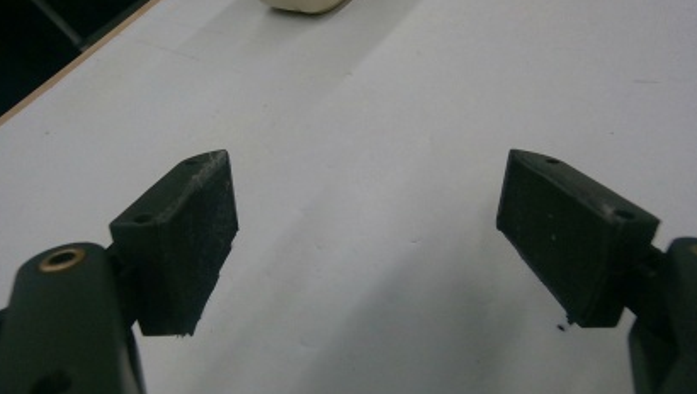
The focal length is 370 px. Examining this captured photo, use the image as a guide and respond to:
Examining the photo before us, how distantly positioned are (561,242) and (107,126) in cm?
28.6

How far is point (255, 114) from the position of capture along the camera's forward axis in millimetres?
208

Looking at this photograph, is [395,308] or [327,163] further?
[327,163]

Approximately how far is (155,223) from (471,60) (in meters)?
0.158

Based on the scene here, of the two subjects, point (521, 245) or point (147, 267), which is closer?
point (147, 267)

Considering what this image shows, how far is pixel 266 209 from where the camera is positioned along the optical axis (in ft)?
0.536

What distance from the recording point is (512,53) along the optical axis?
169 mm

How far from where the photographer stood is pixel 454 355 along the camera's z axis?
10.6cm

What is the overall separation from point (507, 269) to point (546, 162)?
3.9cm

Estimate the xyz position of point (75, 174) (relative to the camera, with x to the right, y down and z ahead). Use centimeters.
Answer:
(-17.5, -1.5, 23.6)

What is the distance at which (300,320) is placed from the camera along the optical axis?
12.9cm

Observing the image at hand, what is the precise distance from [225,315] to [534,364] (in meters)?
0.105

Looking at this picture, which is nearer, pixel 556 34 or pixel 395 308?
pixel 395 308

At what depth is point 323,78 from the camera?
0.673ft

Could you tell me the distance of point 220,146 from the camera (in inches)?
7.91

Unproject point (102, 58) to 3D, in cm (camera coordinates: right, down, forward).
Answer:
(-22.8, -12.9, 34.0)

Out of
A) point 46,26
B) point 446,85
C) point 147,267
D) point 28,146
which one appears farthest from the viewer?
point 46,26

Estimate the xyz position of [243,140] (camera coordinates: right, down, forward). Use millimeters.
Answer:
(-56, -30, 198)

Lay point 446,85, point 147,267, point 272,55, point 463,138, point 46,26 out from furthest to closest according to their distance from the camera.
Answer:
point 46,26 > point 272,55 > point 446,85 > point 463,138 > point 147,267

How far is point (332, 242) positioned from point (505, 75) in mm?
106

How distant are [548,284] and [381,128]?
0.336 ft

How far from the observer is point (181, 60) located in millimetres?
281

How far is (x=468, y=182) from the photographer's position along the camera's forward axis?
13.8 cm
